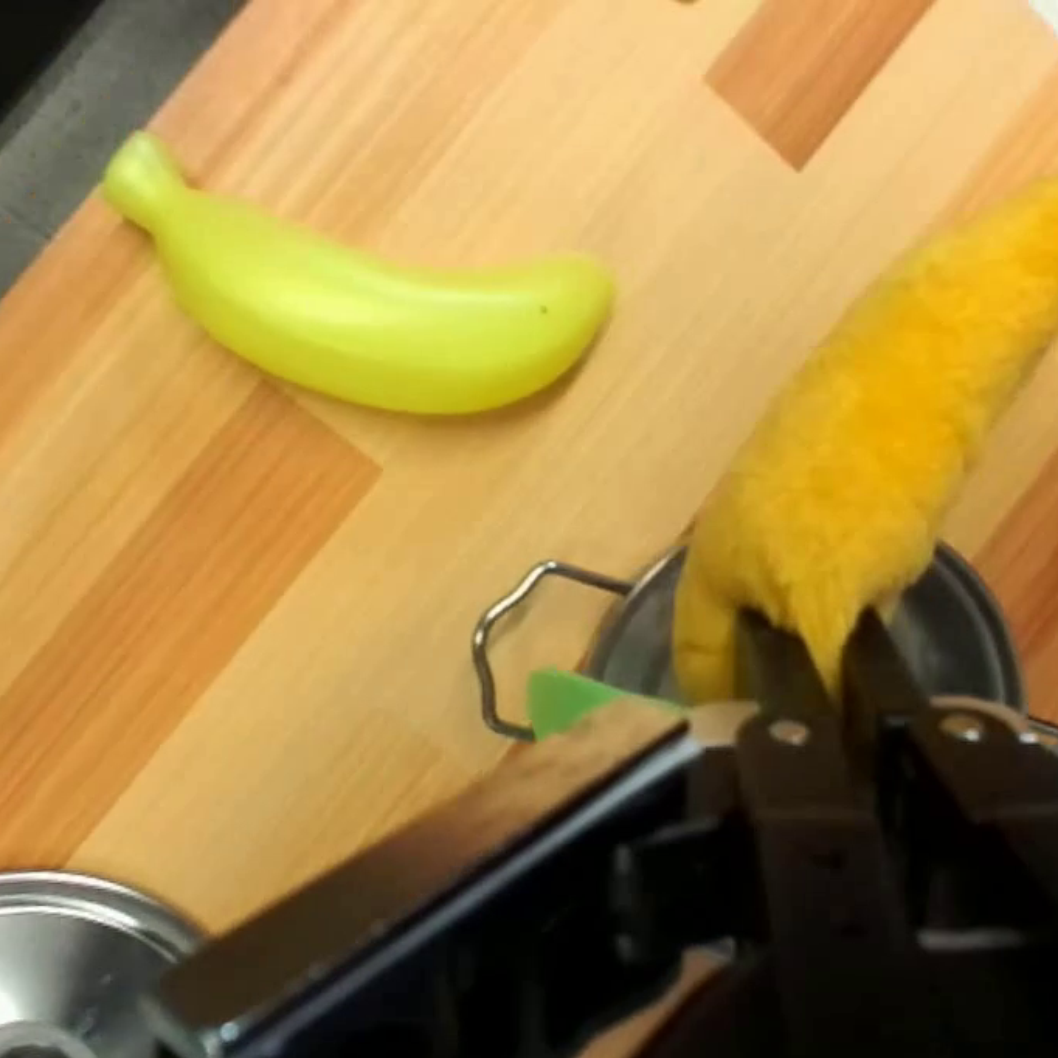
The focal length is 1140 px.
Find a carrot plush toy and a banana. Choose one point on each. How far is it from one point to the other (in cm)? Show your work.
Carrot plush toy: pixel (878, 428), depth ≈ 16.0 cm
Banana: pixel (369, 318), depth ≈ 21.1 cm
Offset across the image ≈ 8.8 cm
Depth offset = 21.1 - 16.0 = 5.1 cm
Total distance = √(offset across the image² + depth offset²) = √(8.8² + 5.1²) = 10.2 cm
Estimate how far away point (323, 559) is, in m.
0.242
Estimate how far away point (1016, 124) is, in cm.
26.3
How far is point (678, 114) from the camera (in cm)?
24.5
